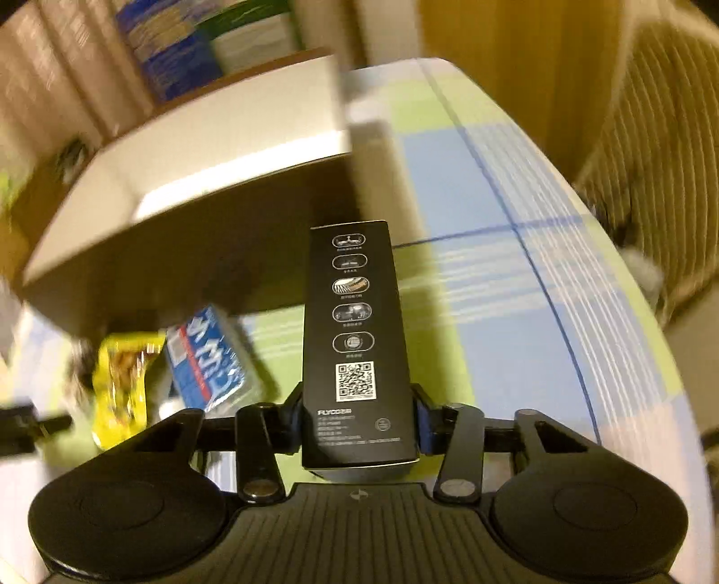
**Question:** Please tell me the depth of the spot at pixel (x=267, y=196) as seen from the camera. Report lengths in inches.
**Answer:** about 6.1 inches

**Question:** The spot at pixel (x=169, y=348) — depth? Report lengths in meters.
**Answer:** about 0.225 meters

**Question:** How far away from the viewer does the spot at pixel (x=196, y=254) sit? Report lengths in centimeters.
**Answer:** about 18.3 centimeters

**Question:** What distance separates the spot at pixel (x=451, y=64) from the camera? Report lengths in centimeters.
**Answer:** about 45.9 centimeters

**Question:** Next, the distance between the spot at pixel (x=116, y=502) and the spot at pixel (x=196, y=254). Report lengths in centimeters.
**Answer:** about 16.5 centimeters

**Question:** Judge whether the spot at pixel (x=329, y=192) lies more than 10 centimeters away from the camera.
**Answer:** yes

